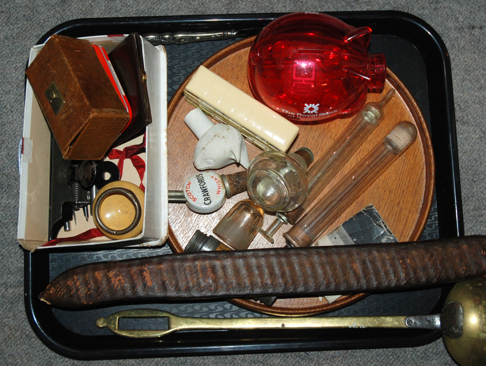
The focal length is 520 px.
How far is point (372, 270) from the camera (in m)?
0.480
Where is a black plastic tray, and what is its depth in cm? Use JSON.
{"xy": [442, 222], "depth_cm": 57.2}
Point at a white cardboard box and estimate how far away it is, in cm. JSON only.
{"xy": [42, 162], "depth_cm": 52.1}
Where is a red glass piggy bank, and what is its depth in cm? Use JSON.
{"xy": [314, 67], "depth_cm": 48.2}
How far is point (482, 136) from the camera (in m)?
0.676
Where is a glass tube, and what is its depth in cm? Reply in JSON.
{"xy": [335, 158], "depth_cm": 54.1}
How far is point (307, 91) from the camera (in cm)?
49.1
